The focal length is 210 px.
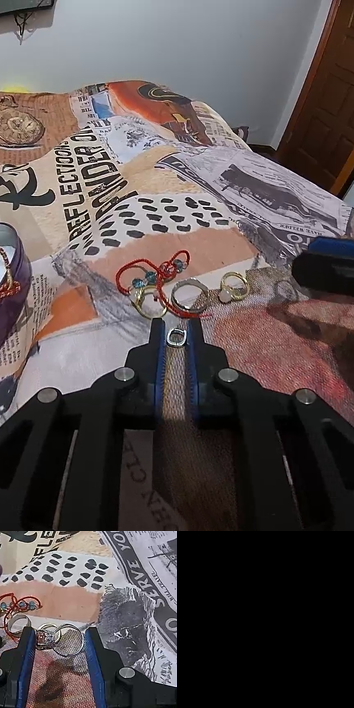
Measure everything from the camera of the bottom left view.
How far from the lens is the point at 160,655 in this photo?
155mm

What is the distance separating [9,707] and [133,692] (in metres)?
0.046

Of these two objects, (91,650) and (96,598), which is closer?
(91,650)

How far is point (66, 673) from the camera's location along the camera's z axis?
15.0 centimetres

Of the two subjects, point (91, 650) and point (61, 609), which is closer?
point (91, 650)

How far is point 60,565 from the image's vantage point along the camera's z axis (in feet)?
0.706

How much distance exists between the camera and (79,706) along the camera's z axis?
124 millimetres

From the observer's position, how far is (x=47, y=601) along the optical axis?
7.57 inches

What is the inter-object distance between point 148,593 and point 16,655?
0.147 m

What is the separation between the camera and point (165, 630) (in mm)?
172

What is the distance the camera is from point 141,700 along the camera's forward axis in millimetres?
71

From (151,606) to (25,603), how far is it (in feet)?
0.394

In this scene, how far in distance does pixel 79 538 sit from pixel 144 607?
11.6cm

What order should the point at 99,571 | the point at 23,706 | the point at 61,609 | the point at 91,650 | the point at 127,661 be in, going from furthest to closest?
the point at 99,571
the point at 61,609
the point at 127,661
the point at 91,650
the point at 23,706

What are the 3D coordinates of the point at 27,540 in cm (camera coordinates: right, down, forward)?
(-9.6, -12.6, 30.3)

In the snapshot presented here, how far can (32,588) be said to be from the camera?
7.93 inches

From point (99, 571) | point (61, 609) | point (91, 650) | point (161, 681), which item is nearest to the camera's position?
point (91, 650)

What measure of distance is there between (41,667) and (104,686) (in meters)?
0.084

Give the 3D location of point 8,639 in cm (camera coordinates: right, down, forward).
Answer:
(-7.0, 1.9, 17.4)

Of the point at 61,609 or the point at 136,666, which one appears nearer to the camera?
the point at 136,666

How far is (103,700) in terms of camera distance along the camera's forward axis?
3.00 inches

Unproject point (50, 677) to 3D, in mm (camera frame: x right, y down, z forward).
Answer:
(-27, 43, 148)

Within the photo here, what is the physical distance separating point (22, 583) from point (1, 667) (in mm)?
139
